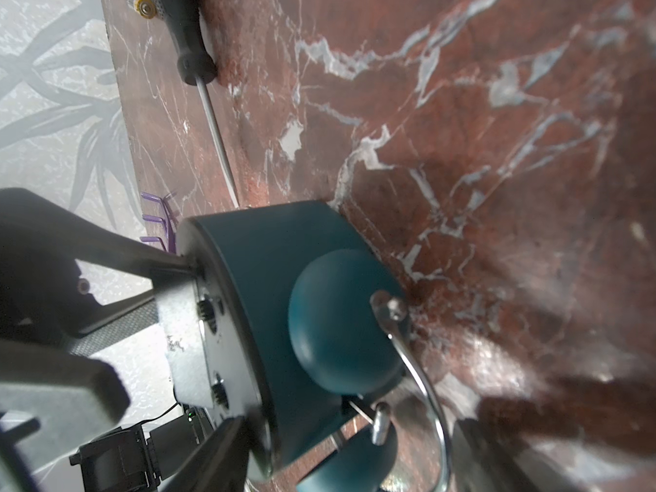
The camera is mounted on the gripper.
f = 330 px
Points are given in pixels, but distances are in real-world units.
| pixel (77,375) ↔ pixel (160,297) distance | 45 millimetres. |
| 3D dist pixel (629,359) to pixel (455,332) | 40 millimetres. |
| pixel (629,359) camera distance | 62 millimetres. |
| Distance (pixel (558,390), pixel (475,51)) | 77 millimetres. |
| pixel (455,332) observed depth | 95 millimetres. |
